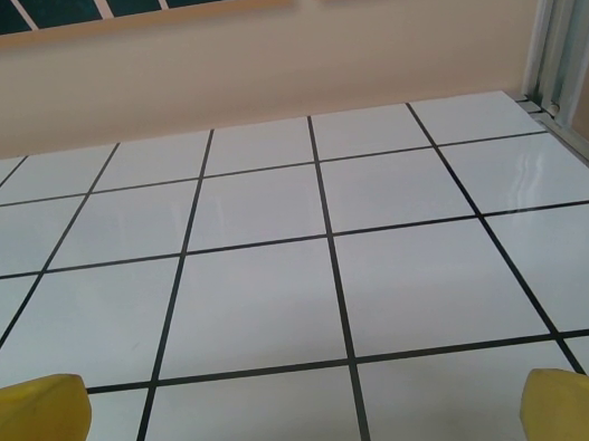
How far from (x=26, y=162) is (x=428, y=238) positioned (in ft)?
1.333

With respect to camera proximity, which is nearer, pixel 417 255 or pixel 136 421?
pixel 136 421

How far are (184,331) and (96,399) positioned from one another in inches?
2.14

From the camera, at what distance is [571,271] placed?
24.3 cm

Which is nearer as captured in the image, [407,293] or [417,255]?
[407,293]

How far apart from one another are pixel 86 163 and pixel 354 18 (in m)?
0.299

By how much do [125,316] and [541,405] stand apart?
0.752 ft

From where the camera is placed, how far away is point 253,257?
0.287 m

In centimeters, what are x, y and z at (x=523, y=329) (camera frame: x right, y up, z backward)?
(11.4, -5.4, -21.6)

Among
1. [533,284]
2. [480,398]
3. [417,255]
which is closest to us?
[480,398]

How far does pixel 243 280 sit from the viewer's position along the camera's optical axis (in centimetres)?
27.1

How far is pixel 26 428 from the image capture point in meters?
0.073

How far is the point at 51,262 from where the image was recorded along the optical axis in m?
0.311

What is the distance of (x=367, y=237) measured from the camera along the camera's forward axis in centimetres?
28.9

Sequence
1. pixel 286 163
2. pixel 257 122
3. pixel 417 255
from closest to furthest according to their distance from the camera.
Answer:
1. pixel 417 255
2. pixel 286 163
3. pixel 257 122

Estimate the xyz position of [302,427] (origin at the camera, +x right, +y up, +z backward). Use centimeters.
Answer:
(0.3, -9.1, -19.1)

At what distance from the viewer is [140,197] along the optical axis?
36.8 centimetres

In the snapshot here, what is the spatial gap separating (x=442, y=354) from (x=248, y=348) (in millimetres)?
97

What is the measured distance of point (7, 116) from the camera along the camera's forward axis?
46.8cm

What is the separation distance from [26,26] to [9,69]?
1.94 inches

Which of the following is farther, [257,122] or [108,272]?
[257,122]

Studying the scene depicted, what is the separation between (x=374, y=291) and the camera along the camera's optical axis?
249mm

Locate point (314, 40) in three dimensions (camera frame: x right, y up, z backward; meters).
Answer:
(0.020, 0.180, -0.445)
